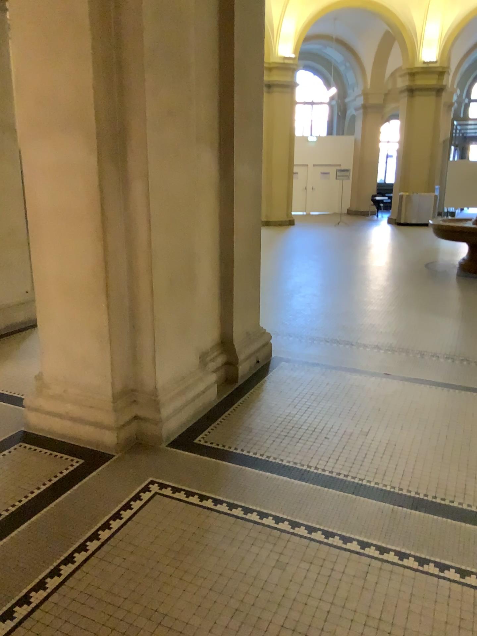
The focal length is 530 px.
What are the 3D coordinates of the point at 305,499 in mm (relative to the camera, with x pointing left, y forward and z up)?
(-337, 2604, -932)

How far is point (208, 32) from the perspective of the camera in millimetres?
3459

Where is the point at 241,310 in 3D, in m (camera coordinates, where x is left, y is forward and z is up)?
(-0.03, 4.16, 0.00)

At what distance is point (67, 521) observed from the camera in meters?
2.42

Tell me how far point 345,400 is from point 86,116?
249 cm

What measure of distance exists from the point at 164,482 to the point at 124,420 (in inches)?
20.7

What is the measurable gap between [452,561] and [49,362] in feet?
7.93

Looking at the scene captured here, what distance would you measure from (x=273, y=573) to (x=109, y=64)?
256 cm

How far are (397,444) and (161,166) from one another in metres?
2.13

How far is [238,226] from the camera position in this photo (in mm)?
3994

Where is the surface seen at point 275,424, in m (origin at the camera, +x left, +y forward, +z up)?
(-0.25, 3.41, -0.74)

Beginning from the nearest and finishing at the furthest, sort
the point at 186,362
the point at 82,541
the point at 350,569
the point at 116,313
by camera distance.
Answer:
the point at 350,569, the point at 82,541, the point at 116,313, the point at 186,362

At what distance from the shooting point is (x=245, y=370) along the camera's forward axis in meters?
4.12

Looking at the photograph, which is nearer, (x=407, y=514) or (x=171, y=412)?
(x=407, y=514)

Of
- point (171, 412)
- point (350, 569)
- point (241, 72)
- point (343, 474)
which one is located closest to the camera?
point (350, 569)

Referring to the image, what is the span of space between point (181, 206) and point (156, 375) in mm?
1041

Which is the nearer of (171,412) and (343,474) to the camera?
(343,474)

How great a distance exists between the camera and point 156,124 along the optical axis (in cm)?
288

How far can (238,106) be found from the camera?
3.78 metres

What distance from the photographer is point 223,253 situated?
13.0ft

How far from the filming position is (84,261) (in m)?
2.95

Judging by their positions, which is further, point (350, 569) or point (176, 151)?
point (176, 151)

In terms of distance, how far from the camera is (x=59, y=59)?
8.95 ft
